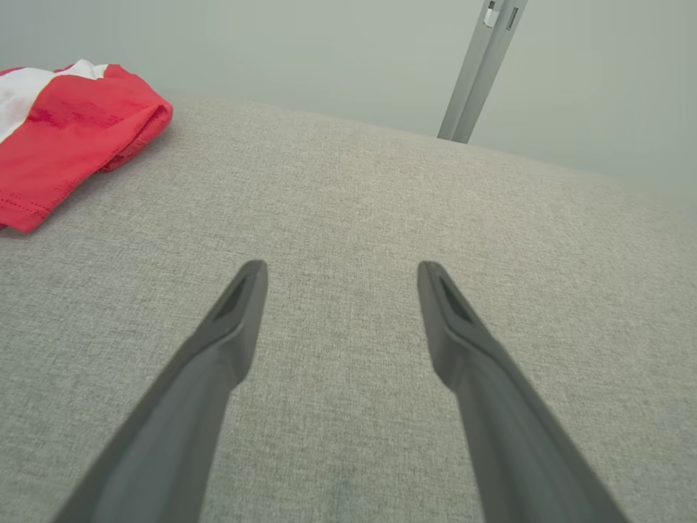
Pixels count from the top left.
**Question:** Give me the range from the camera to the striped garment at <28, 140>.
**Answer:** about 23.4 cm

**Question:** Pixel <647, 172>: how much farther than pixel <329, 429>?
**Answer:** about 63.2 cm

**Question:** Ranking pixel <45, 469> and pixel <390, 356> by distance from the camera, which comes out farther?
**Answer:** pixel <390, 356>

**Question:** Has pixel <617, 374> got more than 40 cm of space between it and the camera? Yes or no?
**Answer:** no

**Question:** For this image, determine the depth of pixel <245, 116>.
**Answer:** about 37.9 cm

